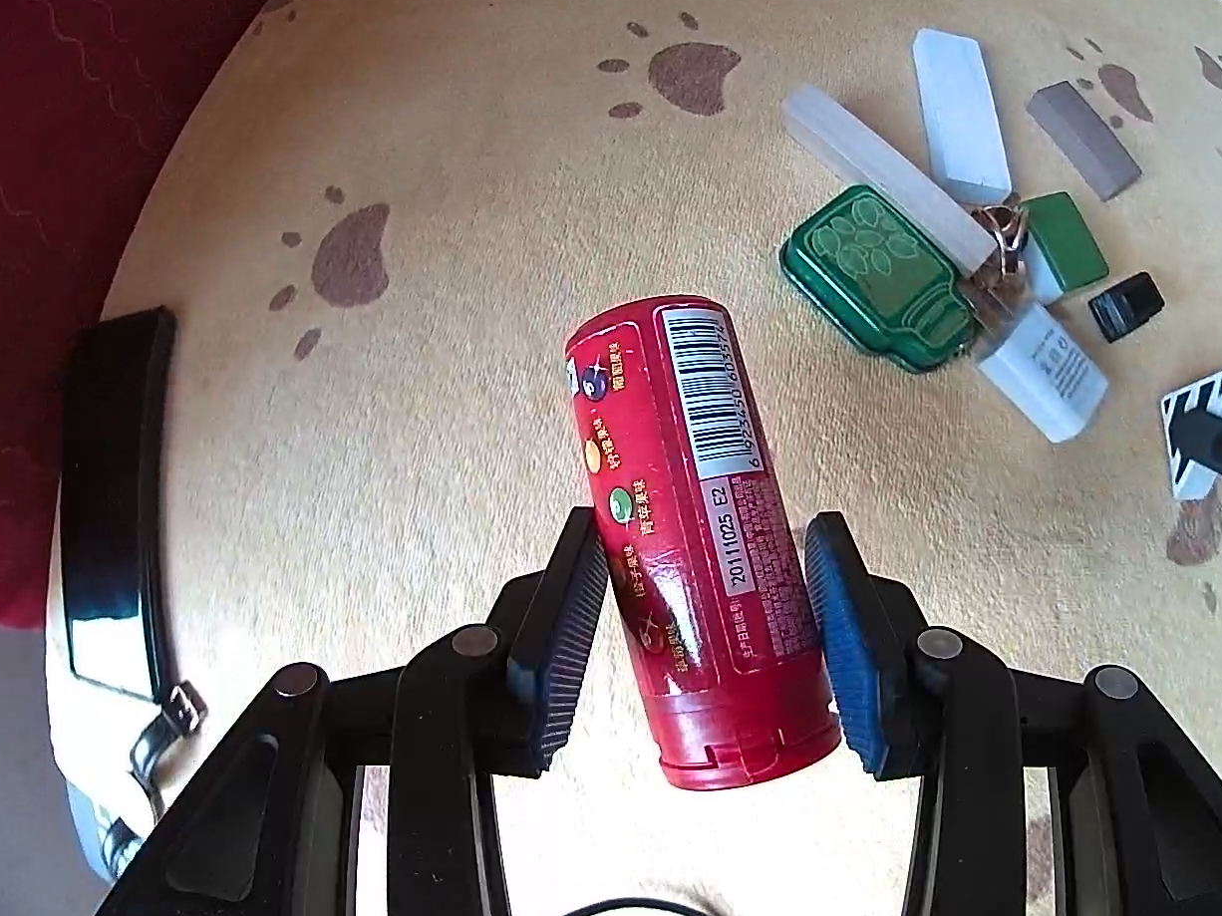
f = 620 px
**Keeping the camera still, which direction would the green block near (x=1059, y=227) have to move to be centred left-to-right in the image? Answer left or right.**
left

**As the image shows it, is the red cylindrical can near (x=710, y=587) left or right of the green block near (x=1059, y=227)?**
left

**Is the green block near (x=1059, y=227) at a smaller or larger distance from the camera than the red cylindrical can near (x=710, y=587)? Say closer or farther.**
farther

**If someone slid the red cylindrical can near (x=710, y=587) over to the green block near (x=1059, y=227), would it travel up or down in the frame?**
up

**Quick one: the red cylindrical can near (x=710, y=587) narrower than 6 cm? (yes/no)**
yes

